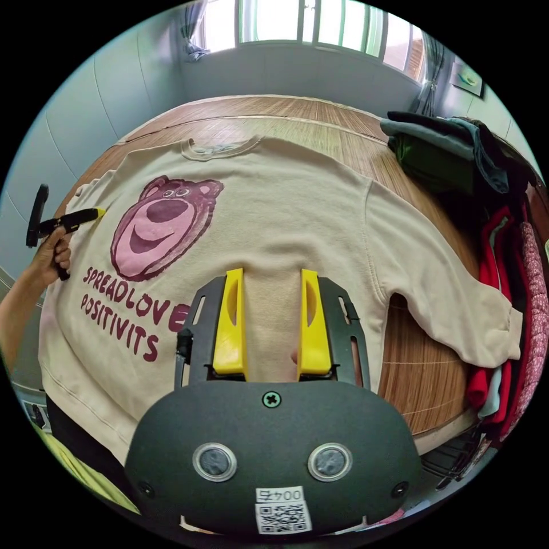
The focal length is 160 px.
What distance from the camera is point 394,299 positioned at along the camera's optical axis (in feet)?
0.477

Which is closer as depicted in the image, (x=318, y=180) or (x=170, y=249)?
(x=170, y=249)

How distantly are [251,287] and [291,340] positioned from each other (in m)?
0.059

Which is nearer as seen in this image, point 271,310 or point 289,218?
point 271,310

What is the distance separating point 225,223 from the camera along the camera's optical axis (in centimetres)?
17.3

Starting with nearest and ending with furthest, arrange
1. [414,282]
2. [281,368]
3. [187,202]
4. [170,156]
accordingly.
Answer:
[281,368], [414,282], [187,202], [170,156]

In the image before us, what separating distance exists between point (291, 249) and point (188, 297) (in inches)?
4.48

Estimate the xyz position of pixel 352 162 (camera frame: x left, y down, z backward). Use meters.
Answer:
(-0.154, -0.233, -0.245)

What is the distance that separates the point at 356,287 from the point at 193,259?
168mm

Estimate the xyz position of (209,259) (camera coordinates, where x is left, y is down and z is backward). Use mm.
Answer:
(67, -20, -155)

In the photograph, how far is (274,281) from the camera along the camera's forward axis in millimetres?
148

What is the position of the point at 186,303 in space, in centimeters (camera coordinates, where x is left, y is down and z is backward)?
(8.4, 2.3, -13.7)

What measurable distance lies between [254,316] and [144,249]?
16.2 cm

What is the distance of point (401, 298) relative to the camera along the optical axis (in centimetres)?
14.6

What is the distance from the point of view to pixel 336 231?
6.73 inches

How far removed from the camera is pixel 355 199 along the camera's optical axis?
7.69 inches

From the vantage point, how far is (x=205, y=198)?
0.620 ft

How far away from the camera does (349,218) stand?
0.593 ft

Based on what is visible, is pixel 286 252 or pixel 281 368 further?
pixel 286 252

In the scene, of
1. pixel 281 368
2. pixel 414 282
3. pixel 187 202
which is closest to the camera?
pixel 281 368

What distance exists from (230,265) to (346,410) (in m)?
0.144

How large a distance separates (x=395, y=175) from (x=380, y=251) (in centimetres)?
25.5

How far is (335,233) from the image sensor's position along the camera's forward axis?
0.170m
